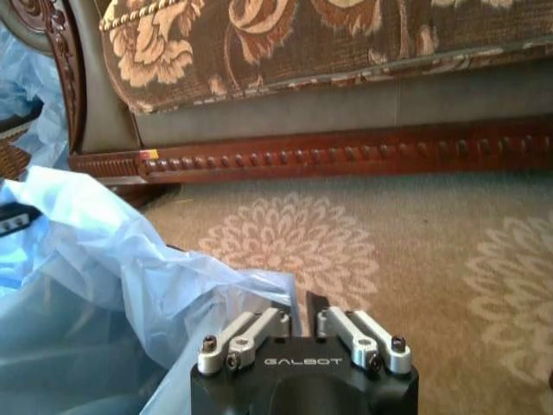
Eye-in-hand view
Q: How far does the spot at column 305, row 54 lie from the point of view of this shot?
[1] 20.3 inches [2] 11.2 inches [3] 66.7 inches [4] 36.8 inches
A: [1] 20.3 inches
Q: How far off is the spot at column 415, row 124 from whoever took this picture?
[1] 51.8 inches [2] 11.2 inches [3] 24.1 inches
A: [3] 24.1 inches
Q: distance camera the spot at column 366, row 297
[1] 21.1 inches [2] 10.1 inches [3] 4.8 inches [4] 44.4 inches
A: [1] 21.1 inches
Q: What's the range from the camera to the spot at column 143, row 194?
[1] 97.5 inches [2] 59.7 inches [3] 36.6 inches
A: [3] 36.6 inches
